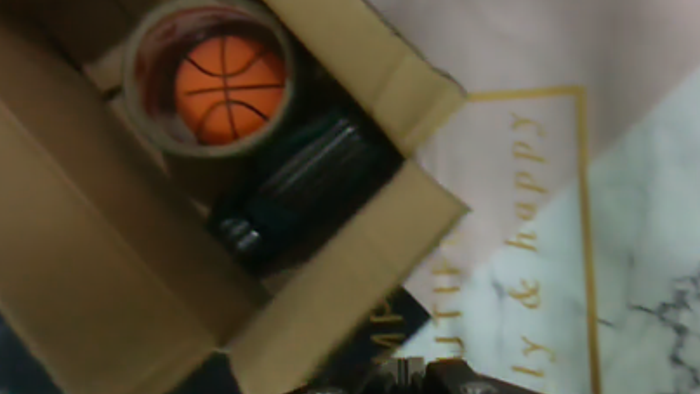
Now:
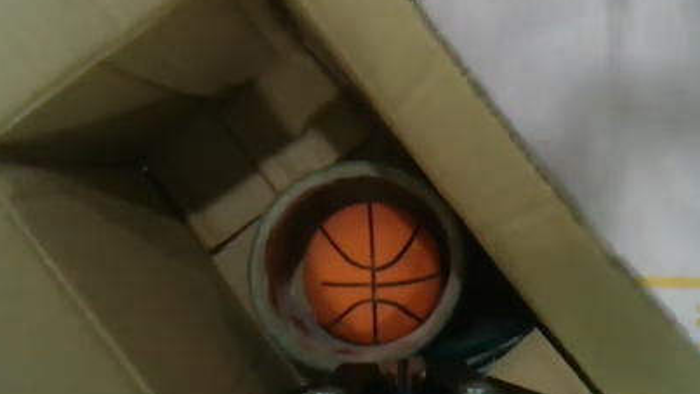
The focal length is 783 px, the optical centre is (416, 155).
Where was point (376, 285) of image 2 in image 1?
[227, 89]
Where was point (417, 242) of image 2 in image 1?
[262, 60]
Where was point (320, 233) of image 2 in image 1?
[185, 61]
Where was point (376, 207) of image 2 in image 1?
[229, 38]
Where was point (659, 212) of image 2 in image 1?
[475, 41]
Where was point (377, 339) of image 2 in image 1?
[236, 135]
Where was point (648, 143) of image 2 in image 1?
out of view
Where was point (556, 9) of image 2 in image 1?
out of view
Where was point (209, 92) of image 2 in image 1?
out of view
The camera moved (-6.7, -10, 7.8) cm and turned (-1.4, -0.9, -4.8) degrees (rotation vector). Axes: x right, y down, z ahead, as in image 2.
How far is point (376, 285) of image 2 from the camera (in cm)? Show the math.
Same point in image 1: (227, 89)
Lens distortion: small
Without the rotation = (227, 89) rotated by (1.4, 0.9, 4.8) degrees = (246, 55)
Shift in y = 55 - 285 = -230 px
Pixels from centre = 55 - 155 = -100 px
Depth = (focal length * move down - pixels from centre * move ahead) / shift = (783 * (-10) - (-100) * 7.8) / (-230) = (-7830 - (-780)) / (-230) = -7050 / (-230) = 30.7 cm
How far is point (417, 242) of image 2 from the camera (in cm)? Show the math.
Same point in image 1: (262, 60)
Lens distortion: small
Without the rotation = (262, 60) rotated by (1.4, 0.9, 4.8) degrees = (283, 29)
Shift in y = 29 - 242 = -213 px
Pixels from centre = 29 - 155 = -126 px
Depth = (focal length * move down - pixels from centre * move ahead) / shift = (783 * (-10) - (-126) * 7.8) / (-213) = (-7830 - (-982.8)) / (-213) = -6847.2 / (-213) = 32.1 cm
